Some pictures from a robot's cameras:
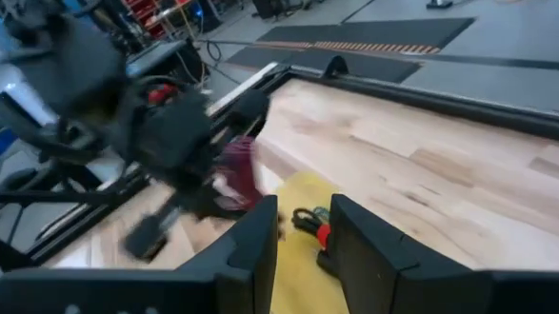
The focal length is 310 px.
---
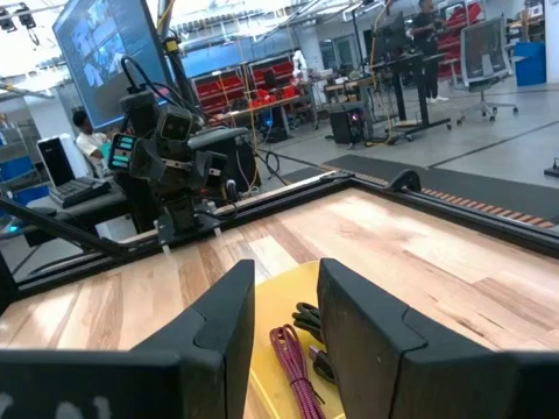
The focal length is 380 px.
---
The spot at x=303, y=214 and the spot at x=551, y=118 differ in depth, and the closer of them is the spot at x=303, y=214.
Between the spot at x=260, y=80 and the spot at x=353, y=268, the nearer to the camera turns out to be the spot at x=353, y=268.
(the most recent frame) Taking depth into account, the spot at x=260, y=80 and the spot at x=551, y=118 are 330.6 centimeters apart.
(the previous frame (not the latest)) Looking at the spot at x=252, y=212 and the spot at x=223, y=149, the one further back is the spot at x=223, y=149.
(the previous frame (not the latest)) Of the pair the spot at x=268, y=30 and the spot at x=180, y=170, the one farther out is the spot at x=268, y=30.
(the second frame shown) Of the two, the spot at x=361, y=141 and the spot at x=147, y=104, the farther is the spot at x=361, y=141.
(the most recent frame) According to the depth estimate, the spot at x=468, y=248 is 49.0 centimeters from the camera.
